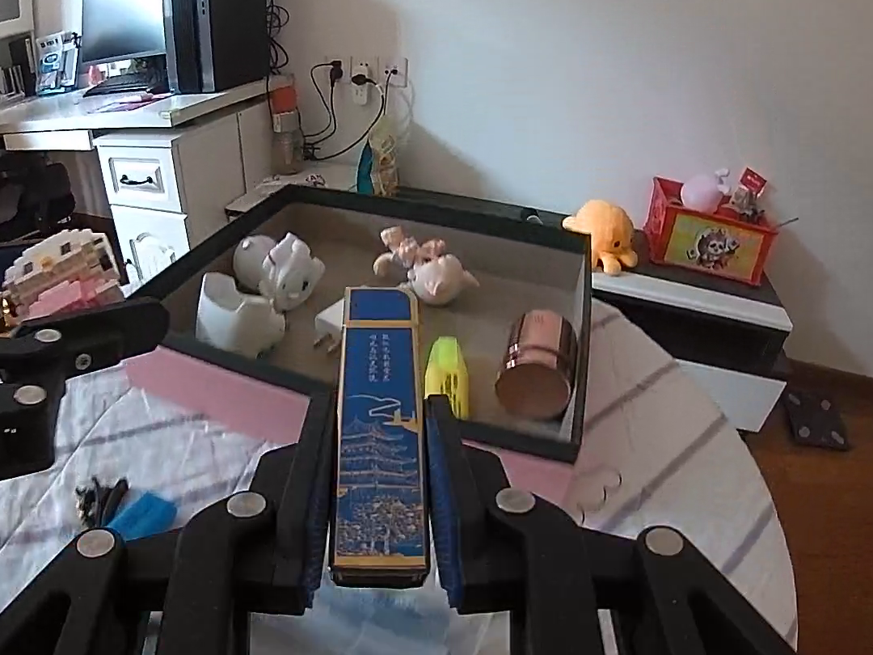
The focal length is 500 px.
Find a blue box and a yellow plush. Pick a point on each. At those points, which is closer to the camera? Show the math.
Blue box: at (382, 532), depth ≈ 8.2 cm
Yellow plush: at (611, 230), depth ≈ 104.9 cm
Depths: 8.2 < 104.9
Closer to the camera: blue box
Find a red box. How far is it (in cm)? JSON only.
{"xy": [723, 244], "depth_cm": 101.9}
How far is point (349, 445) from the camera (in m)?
0.097
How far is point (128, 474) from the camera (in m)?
0.246
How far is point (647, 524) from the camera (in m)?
0.213
